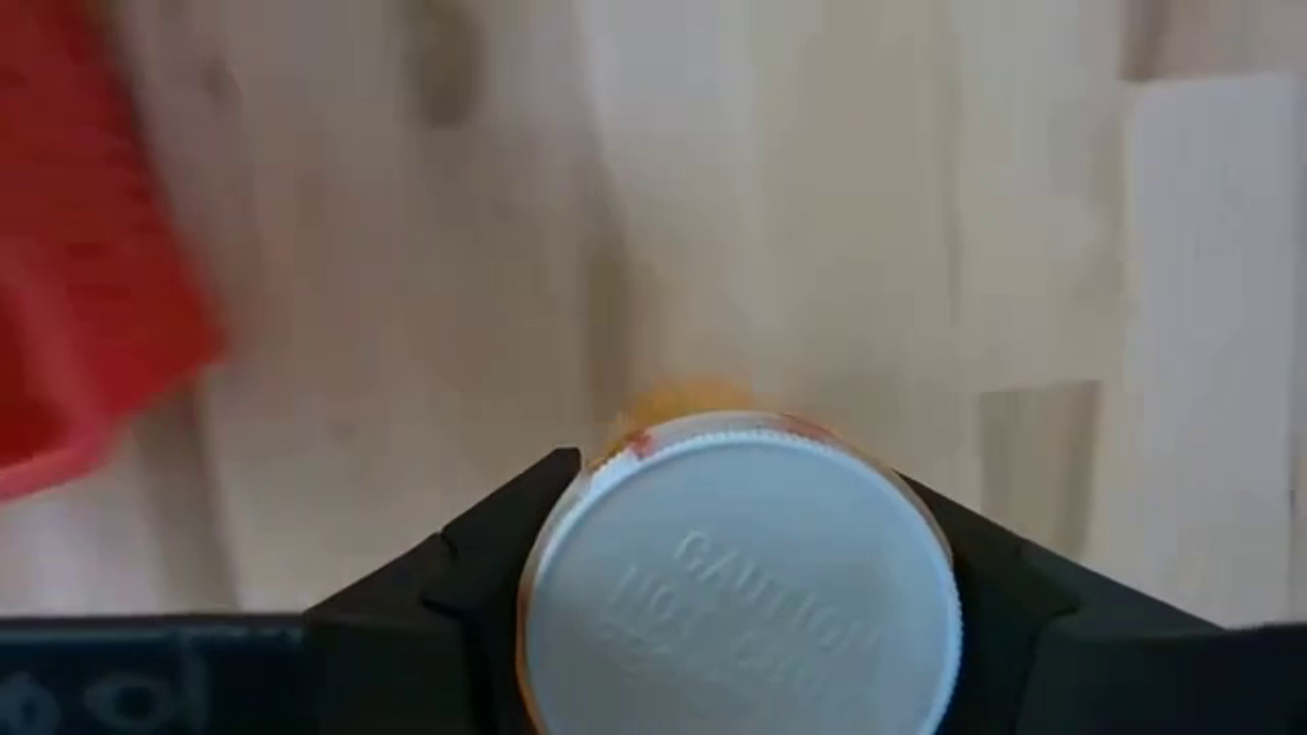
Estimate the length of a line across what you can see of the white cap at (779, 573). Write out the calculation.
True size ~ 4.4 cm
Endpoints: (527, 573), (950, 573)
Size in pixels = 950 - 527 = 423 px
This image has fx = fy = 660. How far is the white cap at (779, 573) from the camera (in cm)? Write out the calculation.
Depth = focal length * true size / size in pixels = 660 * 4.4 / 423 = 6.9 cm
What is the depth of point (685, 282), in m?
0.16
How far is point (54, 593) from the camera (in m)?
0.15
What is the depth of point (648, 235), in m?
0.15
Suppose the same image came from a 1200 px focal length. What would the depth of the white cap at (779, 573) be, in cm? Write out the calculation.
Depth = focal length * true size / size in pixels = 1200 * 4.4 / 423 = 12.5 cm
